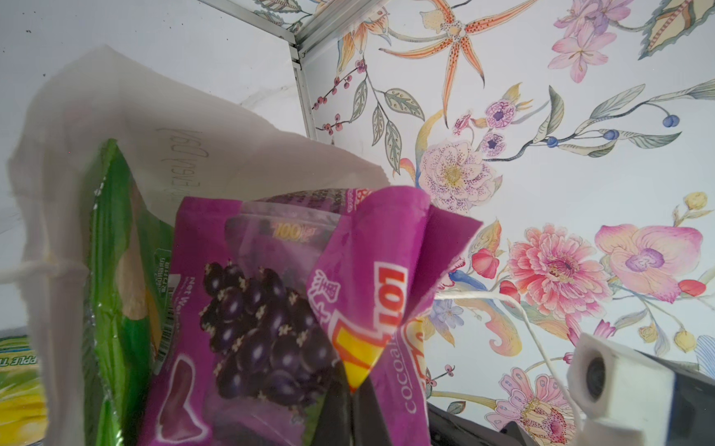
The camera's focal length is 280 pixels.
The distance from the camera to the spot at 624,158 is 0.33 metres.
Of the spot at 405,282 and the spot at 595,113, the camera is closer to the spot at 405,282.
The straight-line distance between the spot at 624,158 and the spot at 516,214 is 0.13 metres.
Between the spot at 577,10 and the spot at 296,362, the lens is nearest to the spot at 296,362.
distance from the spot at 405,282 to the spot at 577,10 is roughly 0.44 metres
